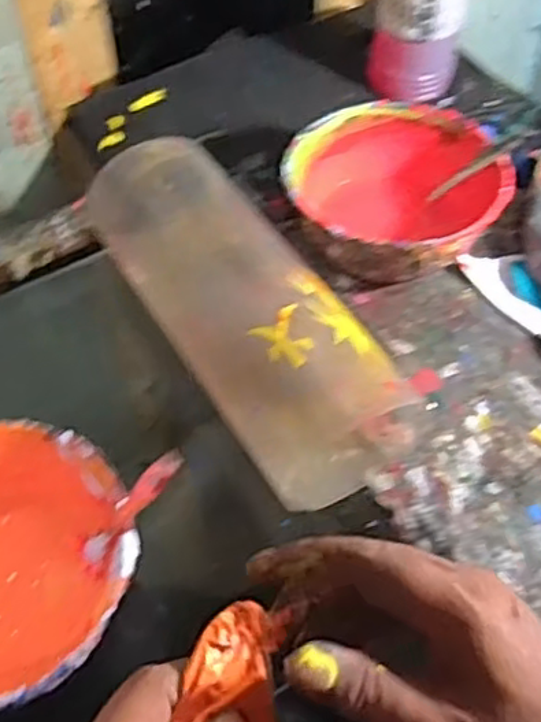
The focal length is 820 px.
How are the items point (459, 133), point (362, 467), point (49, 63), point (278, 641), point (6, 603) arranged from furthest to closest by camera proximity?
point (49, 63) → point (459, 133) → point (362, 467) → point (6, 603) → point (278, 641)

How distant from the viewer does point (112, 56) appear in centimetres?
89.1

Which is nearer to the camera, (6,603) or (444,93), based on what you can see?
(6,603)

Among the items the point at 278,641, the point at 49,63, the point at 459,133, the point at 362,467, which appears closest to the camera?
the point at 278,641

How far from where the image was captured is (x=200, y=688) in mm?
332

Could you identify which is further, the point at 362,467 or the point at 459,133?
the point at 459,133

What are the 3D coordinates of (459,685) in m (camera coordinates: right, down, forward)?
(0.073, 0.125, 0.322)

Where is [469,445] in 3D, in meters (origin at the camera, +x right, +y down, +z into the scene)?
(0.143, 0.061, 0.603)

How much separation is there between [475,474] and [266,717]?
0.965 feet

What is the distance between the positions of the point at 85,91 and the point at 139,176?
0.683 ft

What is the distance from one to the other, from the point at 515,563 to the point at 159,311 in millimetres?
308

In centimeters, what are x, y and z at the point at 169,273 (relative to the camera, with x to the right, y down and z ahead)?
(-8.0, -6.8, 63.3)

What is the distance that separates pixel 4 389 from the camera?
99.4 centimetres

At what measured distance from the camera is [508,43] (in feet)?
3.622

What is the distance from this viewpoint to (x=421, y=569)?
1.122 ft

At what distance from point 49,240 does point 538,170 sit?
45.0cm

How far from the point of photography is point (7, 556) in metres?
0.519

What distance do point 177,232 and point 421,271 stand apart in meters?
0.197

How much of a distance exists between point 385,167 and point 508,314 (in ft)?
0.582

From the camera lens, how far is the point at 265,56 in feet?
2.868

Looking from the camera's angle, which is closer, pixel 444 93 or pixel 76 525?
pixel 76 525

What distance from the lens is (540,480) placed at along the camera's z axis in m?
0.584

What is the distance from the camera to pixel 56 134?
2.768ft
